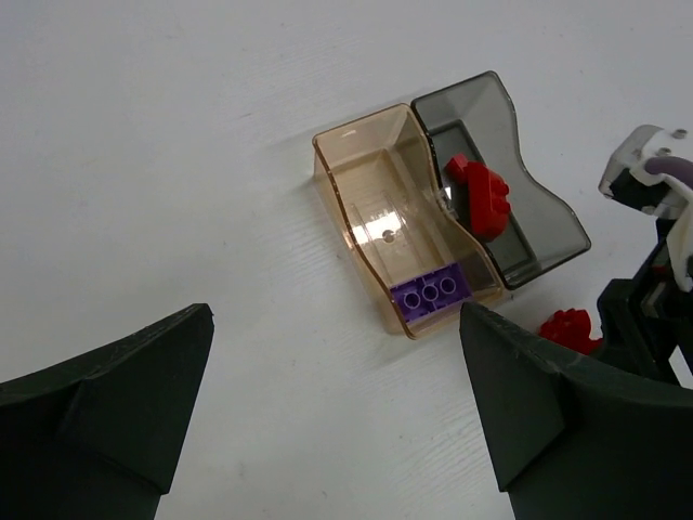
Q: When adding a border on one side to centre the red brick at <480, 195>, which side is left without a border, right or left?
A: left
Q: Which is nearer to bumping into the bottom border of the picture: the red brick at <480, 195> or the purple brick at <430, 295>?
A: the purple brick
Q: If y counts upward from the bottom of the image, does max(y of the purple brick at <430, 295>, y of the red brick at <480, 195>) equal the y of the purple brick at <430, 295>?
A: no
